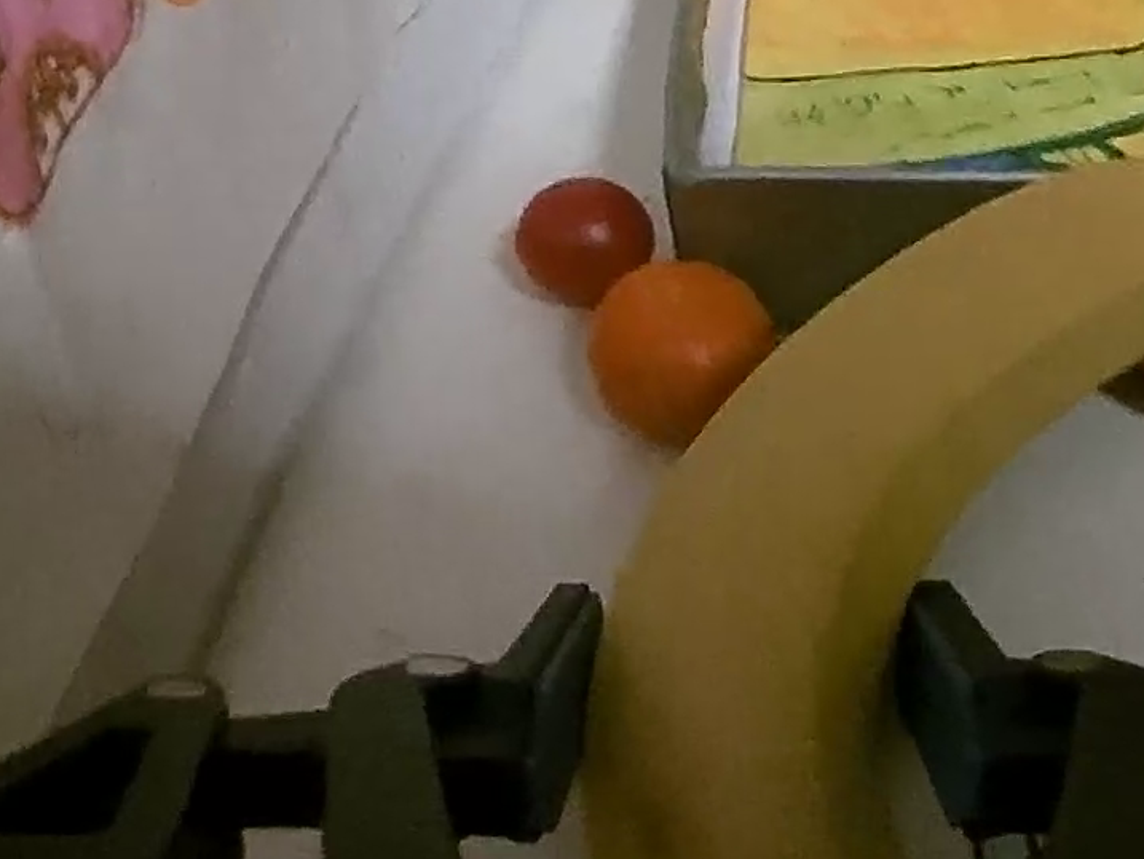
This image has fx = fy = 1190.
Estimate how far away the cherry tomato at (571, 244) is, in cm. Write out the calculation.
True span ≈ 2.5 cm
Endpoints: (530, 280), (632, 193)
Span in the image = √((632 − 530)² + (280 − 193)²) = 134 px
Depth = focal length × true span / span in the image = 1190 × 2.5 / 134 = 22.2 cm
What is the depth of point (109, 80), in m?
0.143
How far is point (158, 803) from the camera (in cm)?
7.6
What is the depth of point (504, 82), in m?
0.300
